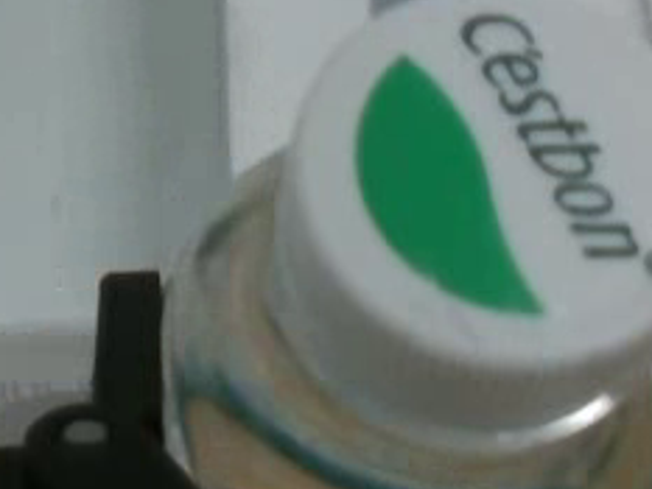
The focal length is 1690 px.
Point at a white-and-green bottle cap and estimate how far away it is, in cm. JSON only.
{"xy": [496, 205], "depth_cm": 13.5}
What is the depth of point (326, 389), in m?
0.146
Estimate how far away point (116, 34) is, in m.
0.500
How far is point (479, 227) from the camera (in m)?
0.134
